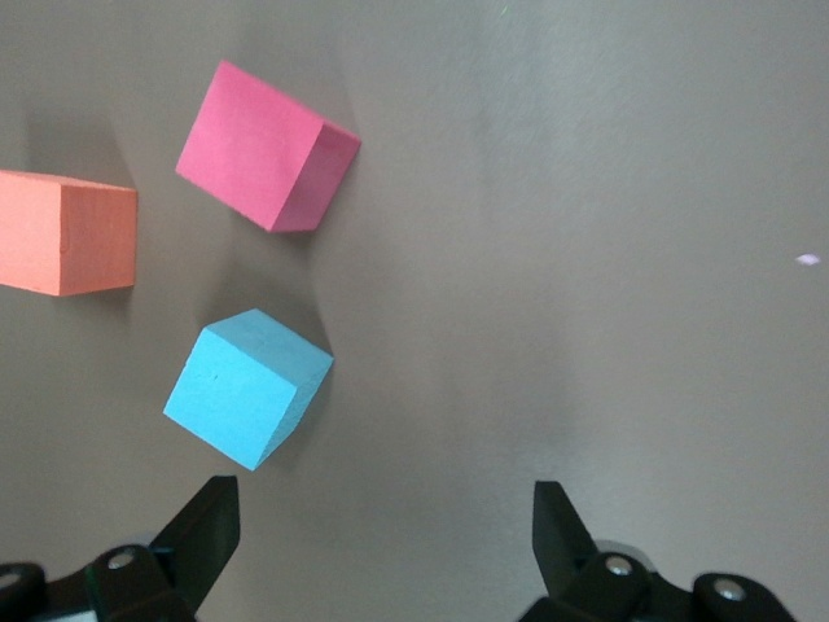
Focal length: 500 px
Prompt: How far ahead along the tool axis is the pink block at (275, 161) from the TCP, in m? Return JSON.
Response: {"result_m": 0.089}

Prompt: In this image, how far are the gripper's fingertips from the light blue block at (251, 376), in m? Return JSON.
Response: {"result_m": 0.132}

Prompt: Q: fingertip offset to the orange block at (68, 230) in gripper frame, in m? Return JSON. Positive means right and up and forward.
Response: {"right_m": -0.183, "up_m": 0.100, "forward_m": 0.119}

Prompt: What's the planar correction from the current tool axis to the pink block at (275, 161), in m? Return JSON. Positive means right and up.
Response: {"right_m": -0.059, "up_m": 0.130}

